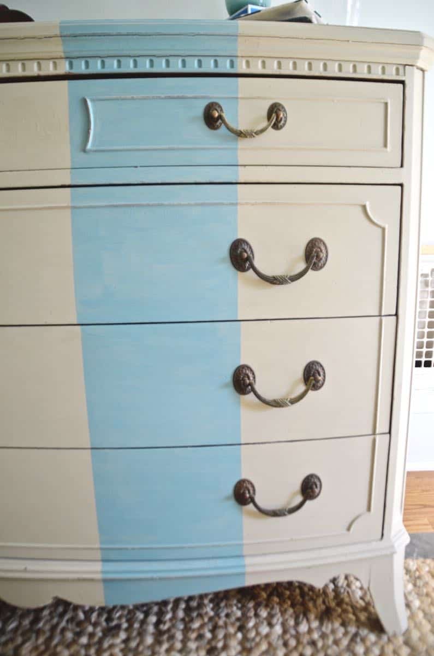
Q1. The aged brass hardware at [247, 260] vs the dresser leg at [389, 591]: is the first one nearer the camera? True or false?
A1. True

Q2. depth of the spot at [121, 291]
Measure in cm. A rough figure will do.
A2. 55 cm

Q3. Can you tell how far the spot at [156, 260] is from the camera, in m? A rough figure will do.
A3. 0.55 m

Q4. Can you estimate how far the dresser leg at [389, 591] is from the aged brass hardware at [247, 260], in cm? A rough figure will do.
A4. 50 cm

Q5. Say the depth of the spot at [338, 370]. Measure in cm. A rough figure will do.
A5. 58 cm

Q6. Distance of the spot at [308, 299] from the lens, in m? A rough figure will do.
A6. 0.57 m

